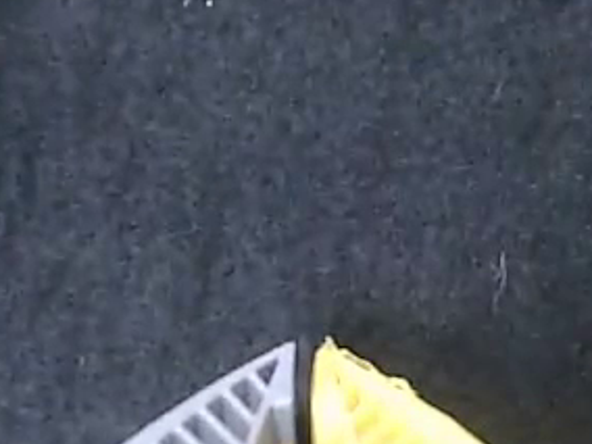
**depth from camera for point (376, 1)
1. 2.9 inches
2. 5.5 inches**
2. 5.5 inches

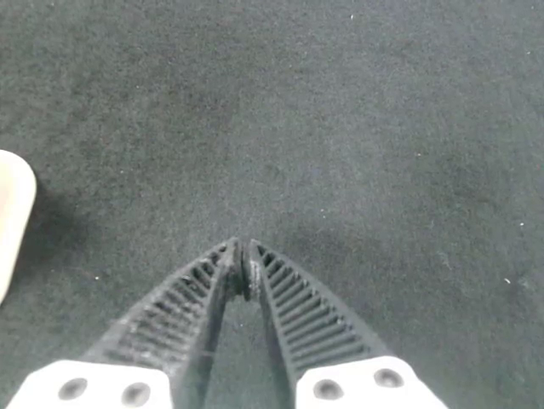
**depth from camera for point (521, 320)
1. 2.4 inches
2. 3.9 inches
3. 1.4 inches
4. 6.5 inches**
4. 6.5 inches

